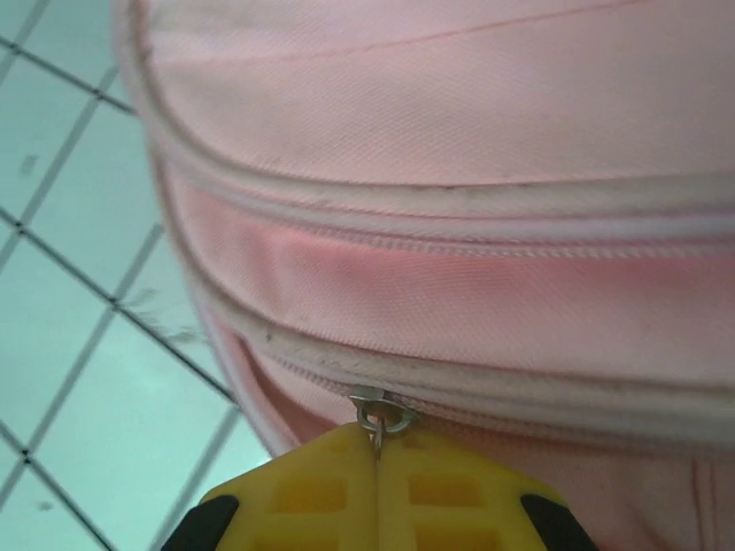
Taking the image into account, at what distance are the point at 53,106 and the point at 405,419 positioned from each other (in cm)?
33.6

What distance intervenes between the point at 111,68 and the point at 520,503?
33.9 centimetres

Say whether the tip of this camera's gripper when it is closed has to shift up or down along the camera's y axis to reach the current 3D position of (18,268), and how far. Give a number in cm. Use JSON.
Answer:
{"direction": "up", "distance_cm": 4.2}

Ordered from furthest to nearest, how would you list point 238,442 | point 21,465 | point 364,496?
point 21,465 > point 238,442 > point 364,496

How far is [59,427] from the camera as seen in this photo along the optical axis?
0.25 m

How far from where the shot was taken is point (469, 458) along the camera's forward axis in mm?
73

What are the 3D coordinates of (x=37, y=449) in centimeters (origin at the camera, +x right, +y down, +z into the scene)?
(-18.5, 9.5, 25.2)

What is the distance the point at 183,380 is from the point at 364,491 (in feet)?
0.63

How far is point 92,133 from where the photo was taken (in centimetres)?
28.5

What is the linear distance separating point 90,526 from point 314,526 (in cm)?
24.2

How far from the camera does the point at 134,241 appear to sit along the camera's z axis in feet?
0.85

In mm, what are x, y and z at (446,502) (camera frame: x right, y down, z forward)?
(12, 34, 70)

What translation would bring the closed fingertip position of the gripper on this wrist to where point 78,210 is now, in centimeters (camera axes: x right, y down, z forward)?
(-17.9, -7.7, 18.3)

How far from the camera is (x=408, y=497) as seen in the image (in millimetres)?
64

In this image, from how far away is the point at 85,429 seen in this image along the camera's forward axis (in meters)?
0.24

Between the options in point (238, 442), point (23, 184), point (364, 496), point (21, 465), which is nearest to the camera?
point (364, 496)

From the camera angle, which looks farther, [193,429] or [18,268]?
[18,268]

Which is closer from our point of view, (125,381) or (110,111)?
(125,381)

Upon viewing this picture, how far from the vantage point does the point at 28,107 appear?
309mm

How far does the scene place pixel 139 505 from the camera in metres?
0.23

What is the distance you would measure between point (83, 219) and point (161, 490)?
0.17 meters

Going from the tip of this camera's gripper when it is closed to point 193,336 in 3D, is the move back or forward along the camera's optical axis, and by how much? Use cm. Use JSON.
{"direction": "forward", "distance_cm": 14.1}

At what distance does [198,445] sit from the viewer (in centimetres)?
22.2

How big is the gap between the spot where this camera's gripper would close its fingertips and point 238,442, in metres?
0.14

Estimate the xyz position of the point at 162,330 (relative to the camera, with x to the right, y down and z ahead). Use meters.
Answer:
(-0.109, 0.027, 0.241)

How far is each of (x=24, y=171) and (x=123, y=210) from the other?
9.6cm

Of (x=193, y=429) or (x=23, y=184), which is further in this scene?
(x=23, y=184)
